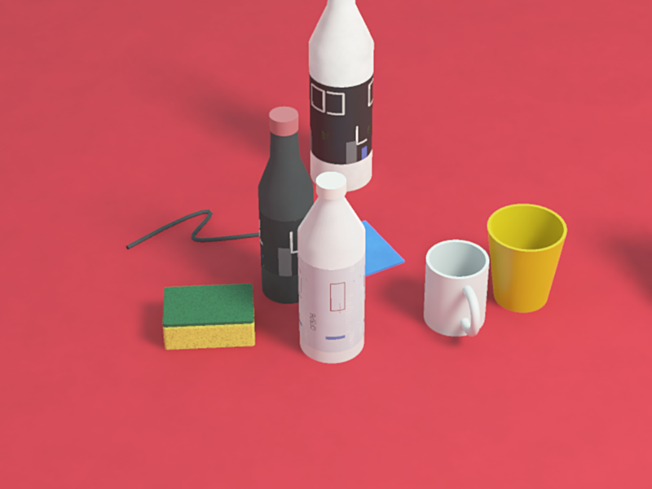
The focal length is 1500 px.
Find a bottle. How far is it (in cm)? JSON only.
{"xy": [331, 275], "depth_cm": 152.2}
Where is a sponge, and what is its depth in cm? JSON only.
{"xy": [209, 316], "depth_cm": 159.8}
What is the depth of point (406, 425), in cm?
152.0
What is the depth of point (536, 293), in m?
1.64
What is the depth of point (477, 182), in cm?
185.7
